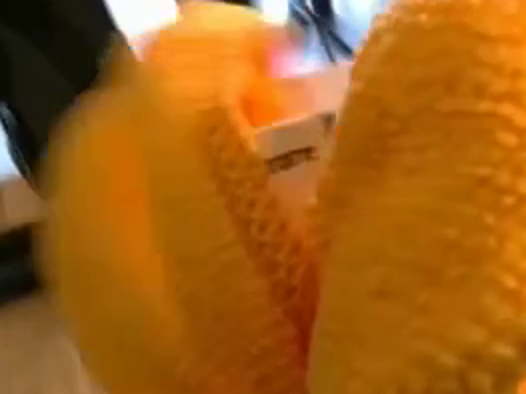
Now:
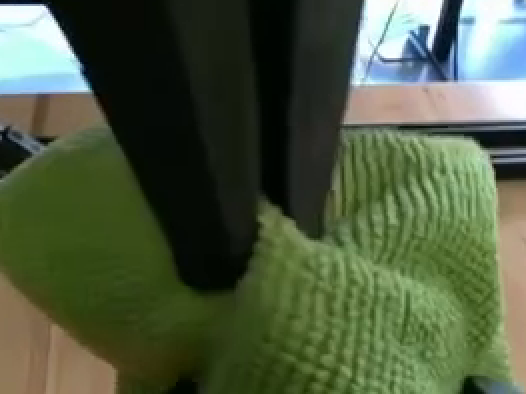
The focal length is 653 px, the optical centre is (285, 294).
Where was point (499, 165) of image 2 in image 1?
hidden
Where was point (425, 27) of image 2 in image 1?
out of view
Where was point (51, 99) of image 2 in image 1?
out of view
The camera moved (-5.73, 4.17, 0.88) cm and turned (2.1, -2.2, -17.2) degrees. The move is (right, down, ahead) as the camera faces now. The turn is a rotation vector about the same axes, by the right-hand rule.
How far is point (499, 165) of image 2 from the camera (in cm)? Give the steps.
In image 1: hidden, so can't triangulate
Depth by eye ≈ 60.1 cm
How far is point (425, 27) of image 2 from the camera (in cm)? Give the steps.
In image 1: out of view, so can't triangulate
Depth by eye ≈ 272.5 cm
